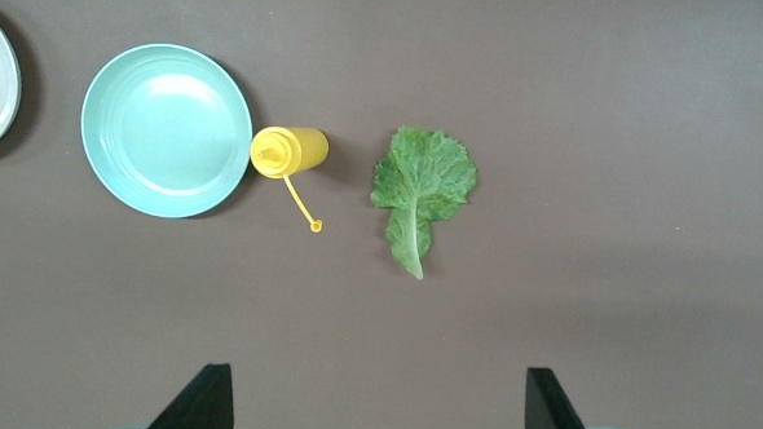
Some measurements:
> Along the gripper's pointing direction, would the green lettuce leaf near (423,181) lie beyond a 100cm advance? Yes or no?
No
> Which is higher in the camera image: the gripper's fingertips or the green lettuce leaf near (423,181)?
The green lettuce leaf near (423,181)
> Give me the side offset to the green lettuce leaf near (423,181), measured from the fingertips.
Right by 2.2cm
